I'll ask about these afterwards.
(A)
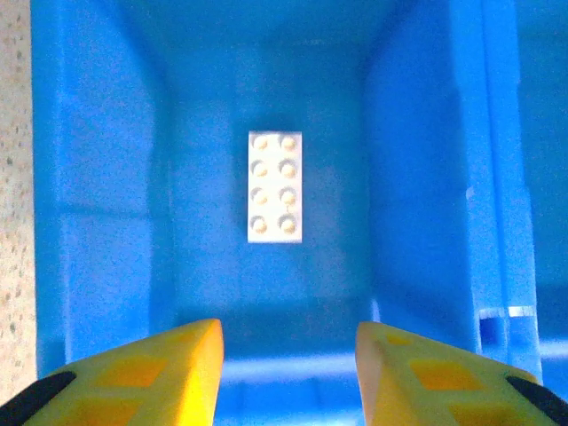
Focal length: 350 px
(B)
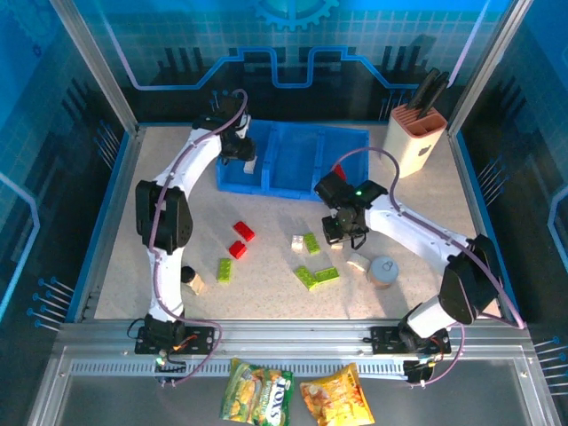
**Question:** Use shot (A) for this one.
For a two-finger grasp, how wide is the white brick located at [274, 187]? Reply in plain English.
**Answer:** 3.1 cm or so.

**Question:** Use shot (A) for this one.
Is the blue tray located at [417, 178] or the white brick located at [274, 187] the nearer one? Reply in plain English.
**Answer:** The blue tray is nearer the lens.

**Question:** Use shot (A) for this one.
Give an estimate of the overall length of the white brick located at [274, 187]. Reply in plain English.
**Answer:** My estimate is 6.4 cm.

